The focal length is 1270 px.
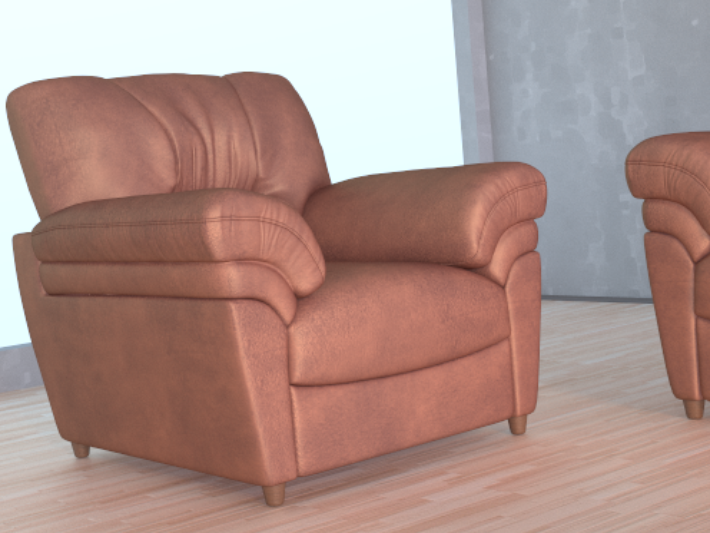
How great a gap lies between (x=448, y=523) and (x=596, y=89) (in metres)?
3.27

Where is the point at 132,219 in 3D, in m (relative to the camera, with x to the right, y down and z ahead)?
(-0.44, -0.09, 2.51)

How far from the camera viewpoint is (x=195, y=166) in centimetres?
307

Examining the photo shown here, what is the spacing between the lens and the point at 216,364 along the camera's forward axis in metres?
2.43

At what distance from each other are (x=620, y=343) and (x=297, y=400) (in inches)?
76.6

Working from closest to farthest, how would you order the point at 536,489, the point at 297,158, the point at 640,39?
the point at 536,489
the point at 297,158
the point at 640,39

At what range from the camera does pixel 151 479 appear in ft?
9.12

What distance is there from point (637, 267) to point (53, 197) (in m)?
2.90

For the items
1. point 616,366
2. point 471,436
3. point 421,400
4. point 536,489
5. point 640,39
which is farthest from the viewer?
point 640,39

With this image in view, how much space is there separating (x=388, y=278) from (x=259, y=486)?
509 mm

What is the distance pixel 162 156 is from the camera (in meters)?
3.00

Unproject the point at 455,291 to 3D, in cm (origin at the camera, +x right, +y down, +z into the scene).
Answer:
(22, 5, 272)

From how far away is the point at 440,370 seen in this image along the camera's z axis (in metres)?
2.72

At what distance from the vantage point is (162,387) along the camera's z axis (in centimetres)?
261

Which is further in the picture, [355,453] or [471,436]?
[471,436]

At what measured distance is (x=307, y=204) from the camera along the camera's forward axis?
327cm

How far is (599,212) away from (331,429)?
2986 mm

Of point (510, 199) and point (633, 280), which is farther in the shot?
point (633, 280)

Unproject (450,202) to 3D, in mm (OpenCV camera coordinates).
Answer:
(211, -141, 2835)

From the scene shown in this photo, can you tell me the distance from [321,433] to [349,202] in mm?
794

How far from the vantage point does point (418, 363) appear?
2657 millimetres

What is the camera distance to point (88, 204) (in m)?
2.71

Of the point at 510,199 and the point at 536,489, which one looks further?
the point at 510,199
